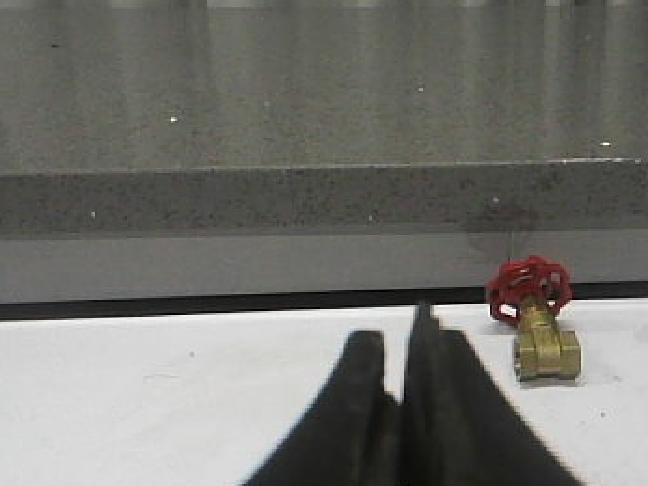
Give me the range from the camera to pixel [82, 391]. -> 20.2 inches
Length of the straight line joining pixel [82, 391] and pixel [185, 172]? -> 5.5 inches
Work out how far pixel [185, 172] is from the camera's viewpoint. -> 22.2 inches
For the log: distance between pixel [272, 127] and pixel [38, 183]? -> 6.3 inches
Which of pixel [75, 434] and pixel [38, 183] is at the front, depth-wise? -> pixel [75, 434]
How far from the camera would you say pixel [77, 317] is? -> 23.8 inches
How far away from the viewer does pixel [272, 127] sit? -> 25.4 inches
